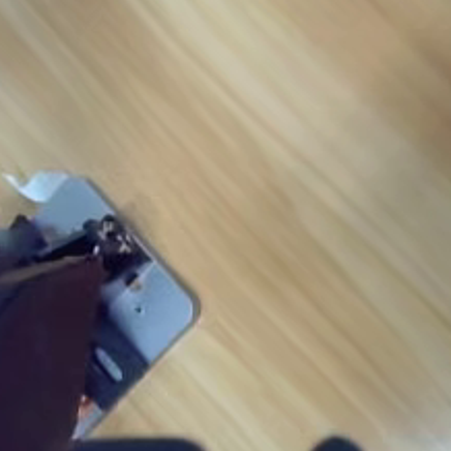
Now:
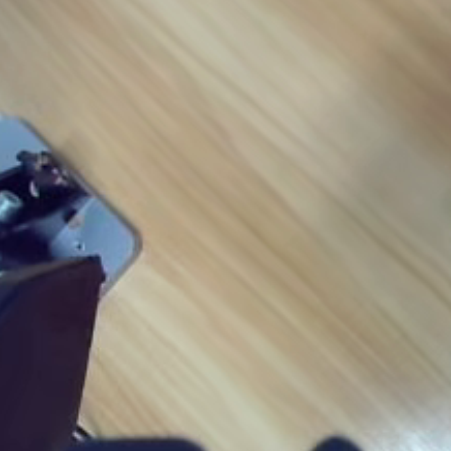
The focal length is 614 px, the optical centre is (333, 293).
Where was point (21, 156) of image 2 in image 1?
[88, 225]
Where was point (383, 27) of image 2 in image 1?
out of view
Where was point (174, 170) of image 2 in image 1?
[237, 236]
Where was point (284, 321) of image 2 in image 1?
[343, 397]
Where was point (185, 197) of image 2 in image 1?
[246, 264]
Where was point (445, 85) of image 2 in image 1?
out of view
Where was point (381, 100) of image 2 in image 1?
out of view
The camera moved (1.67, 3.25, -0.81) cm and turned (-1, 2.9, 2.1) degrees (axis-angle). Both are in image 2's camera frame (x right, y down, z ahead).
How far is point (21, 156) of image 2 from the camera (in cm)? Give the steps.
Same point in image 1: (88, 225)
Lens distortion: small
Corrected for the turn = (88, 225) rotated by (1, -2.9, -2.1) degrees = (48, 222)
Disparity in y = 222 - 156 = 66 px
Pixels from centre = 222 - 293 = -71 px
Depth = (focal length · move down - pixels from centre · move ahead) / disparity = (614 · 3.25 - (-71) · (-0.81)) / 66 = (1995.5 - 57.51) / 66 = 1937.99 / 66 = 29.4 cm
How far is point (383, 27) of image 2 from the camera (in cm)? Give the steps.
Same point in image 1: out of view, so can't triangulate
Estimated depth ≈ 30.9 cm
